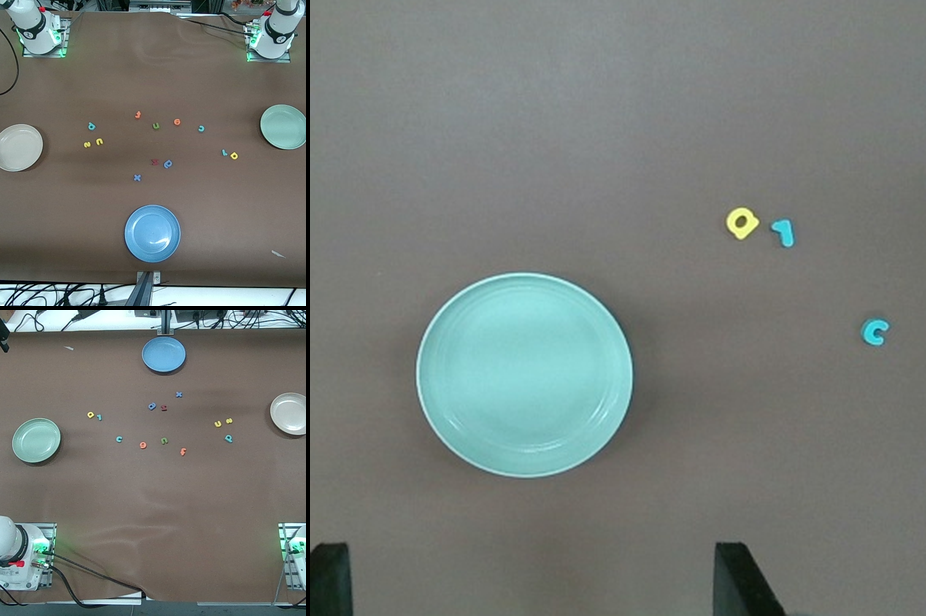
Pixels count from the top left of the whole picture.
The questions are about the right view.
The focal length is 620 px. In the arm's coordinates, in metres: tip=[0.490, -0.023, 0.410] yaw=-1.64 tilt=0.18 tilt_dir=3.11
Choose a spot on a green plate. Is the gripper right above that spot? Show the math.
Green plate: pixel (523, 376)
Spot straight below the gripper: (557, 275)
Error right in the image ≈ -0.035 m
Error up in the image ≈ -0.101 m
Image right, in the arm's axes = (cos(yaw), sin(yaw)) = (cos(-1.64), sin(-1.64)) = (-0.069, -0.998)
Image up, in the arm's axes = (-sin(yaw), cos(yaw)) = (0.998, -0.069)
Move = error right × image right + error up × image up = -0.035 × (-0.069, -0.998) + (-0.101) × (0.998, -0.069) = (-0.098, 0.042) m
Target = tip + move = (0.490, -0.023) + (-0.098, 0.042) = (0.392, 0.019) m
Length of the move = √((-0.098)² + 0.042²) = 0.107 m
Lined up (within 0.02 m)? 0.107 ≥ 0.02, so no
